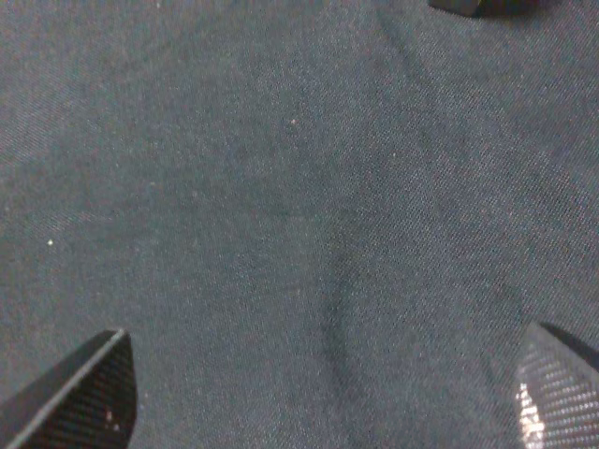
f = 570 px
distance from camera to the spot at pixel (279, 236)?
13.8 in

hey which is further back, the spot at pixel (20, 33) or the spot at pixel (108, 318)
The spot at pixel (20, 33)

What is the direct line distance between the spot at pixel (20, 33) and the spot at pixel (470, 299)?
13.8 in

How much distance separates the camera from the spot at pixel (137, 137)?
14.7 in

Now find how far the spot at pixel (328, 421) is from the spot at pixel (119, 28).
11.5 in

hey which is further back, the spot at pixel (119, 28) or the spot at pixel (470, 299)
The spot at pixel (119, 28)

